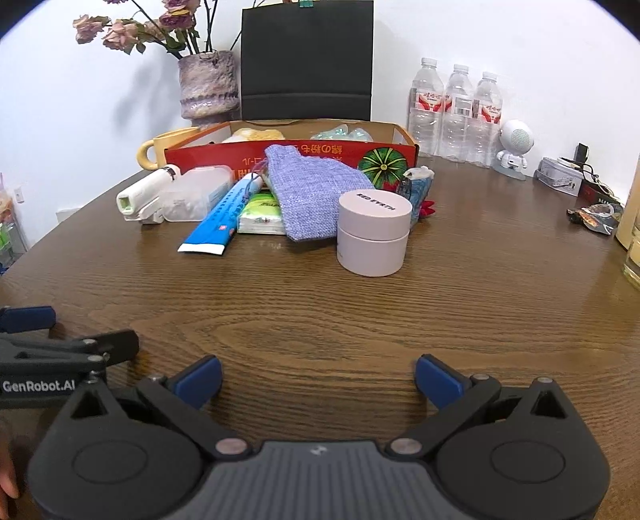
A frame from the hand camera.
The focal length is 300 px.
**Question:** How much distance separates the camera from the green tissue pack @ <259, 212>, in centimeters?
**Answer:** 26.6cm

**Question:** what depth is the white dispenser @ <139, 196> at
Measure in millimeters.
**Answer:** 261mm

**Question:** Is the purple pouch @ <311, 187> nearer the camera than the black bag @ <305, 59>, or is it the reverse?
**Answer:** the purple pouch

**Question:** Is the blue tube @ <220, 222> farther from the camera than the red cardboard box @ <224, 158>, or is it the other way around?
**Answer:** the red cardboard box

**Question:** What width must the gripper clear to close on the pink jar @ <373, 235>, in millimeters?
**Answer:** 52mm

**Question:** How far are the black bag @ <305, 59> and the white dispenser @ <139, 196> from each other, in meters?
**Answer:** 0.389m

